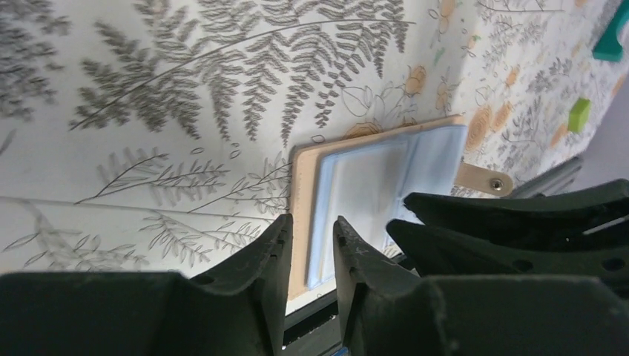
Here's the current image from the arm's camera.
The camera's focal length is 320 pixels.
(1) Sideways move to line up with the card holder at pixel (x=372, y=173), please. Answer in millimetres.
Solution: right: 37
(2) What distance separates the card holder at pixel (x=372, y=173) from the camera in millimetres?
Solution: 199
